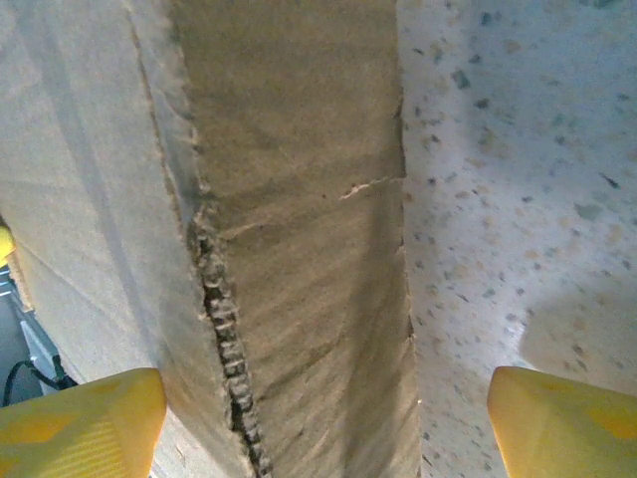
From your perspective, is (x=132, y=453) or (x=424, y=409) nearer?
(x=132, y=453)

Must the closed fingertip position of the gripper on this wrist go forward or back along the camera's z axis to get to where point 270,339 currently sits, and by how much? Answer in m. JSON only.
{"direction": "back", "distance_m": 0.022}

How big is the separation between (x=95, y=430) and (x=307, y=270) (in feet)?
0.15

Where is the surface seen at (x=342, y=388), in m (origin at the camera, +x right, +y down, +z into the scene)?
(0.005, 0.034, 0.091)

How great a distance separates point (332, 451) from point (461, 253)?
59 millimetres

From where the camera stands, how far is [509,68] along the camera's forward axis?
8.3cm

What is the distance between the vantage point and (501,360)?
0.10 metres

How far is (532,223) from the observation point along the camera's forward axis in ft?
0.29

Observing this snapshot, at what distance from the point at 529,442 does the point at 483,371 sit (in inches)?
1.24

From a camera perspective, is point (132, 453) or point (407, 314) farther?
point (407, 314)

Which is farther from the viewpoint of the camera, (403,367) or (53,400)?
(403,367)

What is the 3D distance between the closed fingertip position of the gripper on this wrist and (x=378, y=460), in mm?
35

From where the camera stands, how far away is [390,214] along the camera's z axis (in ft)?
0.33

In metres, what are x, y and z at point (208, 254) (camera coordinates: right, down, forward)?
(-0.018, 0.002, 0.062)

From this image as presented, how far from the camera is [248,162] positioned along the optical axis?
0.06 meters

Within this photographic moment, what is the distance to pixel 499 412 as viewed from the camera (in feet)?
0.29

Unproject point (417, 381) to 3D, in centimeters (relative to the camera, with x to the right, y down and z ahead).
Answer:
(3.1, 4.4, 12.4)

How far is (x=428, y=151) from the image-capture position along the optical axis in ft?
0.33

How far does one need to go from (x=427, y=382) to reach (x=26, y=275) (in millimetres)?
277

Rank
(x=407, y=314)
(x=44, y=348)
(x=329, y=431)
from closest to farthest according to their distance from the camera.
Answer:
(x=329, y=431) < (x=407, y=314) < (x=44, y=348)

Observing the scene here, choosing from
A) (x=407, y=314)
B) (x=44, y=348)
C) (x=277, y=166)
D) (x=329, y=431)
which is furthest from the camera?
(x=44, y=348)

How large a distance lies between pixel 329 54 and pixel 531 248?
62mm

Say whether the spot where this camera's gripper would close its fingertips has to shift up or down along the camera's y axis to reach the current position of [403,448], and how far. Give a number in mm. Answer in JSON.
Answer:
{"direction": "down", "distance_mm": 30}

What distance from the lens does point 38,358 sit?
2.001 ft

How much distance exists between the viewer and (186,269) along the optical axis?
0.07m

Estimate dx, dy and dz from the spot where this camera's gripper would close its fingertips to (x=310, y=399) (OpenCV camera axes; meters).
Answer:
(-0.003, -0.001, -0.011)
